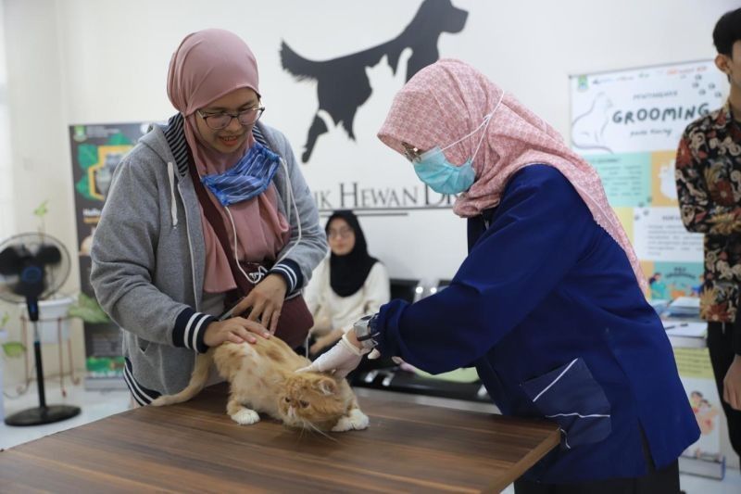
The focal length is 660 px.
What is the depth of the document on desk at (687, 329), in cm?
329.0
